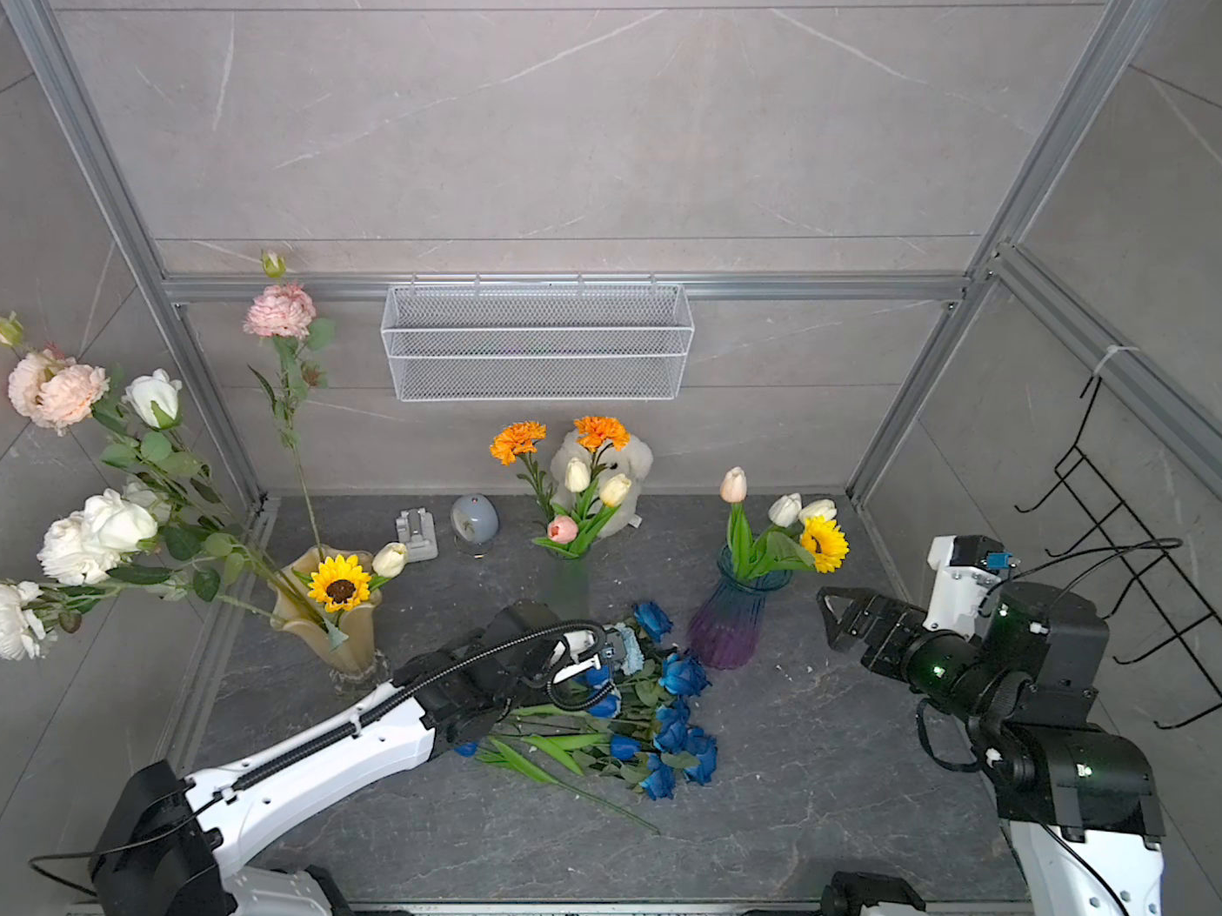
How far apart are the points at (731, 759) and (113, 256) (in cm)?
110.3
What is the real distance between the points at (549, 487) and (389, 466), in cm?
45.9
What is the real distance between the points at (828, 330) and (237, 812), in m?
1.028
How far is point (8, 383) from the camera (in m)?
0.664
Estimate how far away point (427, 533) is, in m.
1.155
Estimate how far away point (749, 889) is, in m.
0.797
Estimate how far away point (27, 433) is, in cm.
71.5
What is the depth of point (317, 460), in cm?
119.9
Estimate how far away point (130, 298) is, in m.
0.901
